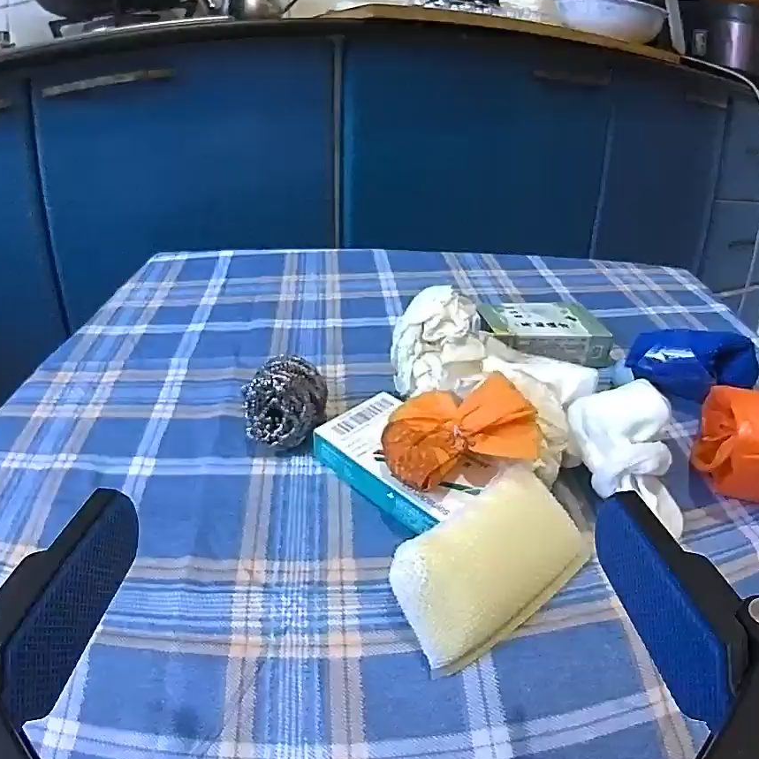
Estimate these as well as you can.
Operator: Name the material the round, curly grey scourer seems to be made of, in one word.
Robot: Metal
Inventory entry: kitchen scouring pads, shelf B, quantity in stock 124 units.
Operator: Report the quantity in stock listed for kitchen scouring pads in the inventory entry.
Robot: The inventory entry lists 124 units in stock.
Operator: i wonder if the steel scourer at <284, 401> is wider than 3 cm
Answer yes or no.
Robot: Yes.
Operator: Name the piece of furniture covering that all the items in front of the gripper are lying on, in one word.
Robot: Tablecloth
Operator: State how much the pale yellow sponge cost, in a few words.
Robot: Can't tell from the photo.
